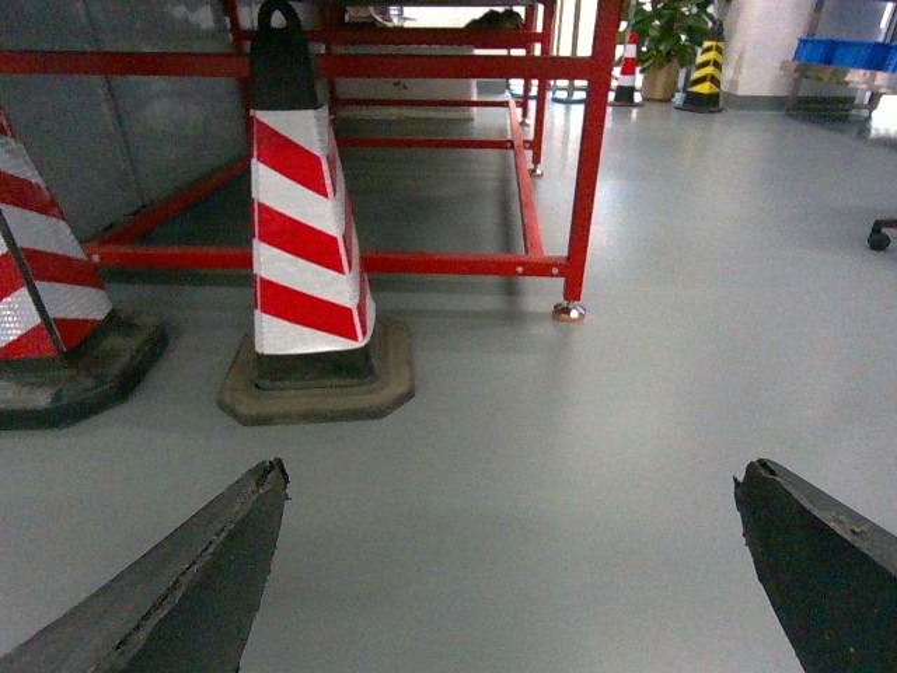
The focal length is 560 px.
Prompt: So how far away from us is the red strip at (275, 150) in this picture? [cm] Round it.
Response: Roughly 88 cm.

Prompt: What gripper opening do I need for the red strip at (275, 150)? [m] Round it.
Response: Roughly 0.05 m.

